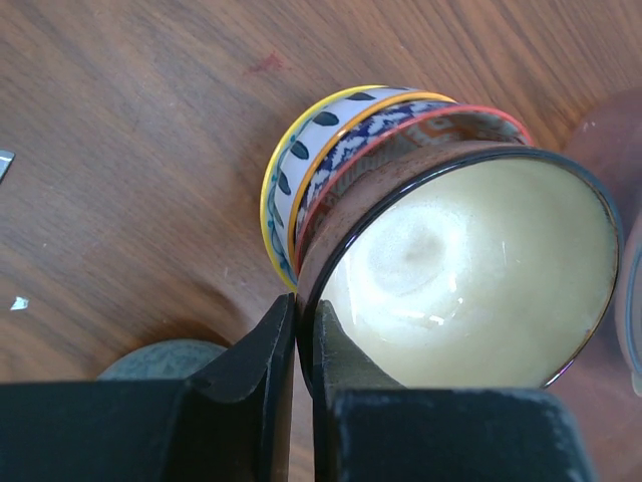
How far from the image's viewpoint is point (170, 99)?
21.5 centimetres

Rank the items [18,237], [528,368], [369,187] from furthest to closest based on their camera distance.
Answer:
[18,237]
[528,368]
[369,187]

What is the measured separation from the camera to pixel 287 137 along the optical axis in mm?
184

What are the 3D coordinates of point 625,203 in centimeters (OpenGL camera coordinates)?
(24.9, 3.4, -32.3)

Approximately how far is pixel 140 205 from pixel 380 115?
0.478ft

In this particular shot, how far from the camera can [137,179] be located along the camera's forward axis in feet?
0.71

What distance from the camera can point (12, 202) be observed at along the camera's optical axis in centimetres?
19.9

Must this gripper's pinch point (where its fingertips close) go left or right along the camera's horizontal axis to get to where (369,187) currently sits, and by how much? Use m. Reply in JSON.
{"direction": "right", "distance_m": 0.023}

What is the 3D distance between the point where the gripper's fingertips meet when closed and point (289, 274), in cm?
4.8

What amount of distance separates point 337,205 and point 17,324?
0.632 ft

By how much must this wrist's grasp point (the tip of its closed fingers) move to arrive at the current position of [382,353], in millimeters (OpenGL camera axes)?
(34, -27, -36)

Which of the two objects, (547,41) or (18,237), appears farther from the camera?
(547,41)

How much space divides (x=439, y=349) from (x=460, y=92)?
0.18 m

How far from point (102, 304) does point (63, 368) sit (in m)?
0.04

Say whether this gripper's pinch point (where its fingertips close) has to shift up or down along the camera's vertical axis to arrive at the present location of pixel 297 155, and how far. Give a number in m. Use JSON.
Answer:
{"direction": "up", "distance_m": 0.062}

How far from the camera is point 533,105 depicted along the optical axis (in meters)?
0.29

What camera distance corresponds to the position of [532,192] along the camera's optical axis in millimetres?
154

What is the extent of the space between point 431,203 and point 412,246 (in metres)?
0.02

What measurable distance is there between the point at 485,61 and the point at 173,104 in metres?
0.21

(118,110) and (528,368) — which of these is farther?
(118,110)

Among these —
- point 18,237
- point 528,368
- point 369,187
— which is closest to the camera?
point 369,187

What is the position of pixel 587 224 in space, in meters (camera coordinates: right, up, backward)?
(0.101, 0.008, -0.150)

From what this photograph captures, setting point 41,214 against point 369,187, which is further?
point 41,214

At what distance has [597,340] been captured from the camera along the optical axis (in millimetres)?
358

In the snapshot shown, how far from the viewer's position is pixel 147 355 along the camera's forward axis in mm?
195

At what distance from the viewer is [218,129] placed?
0.739ft

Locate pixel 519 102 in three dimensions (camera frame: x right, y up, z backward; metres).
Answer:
(0.142, 0.105, -0.288)
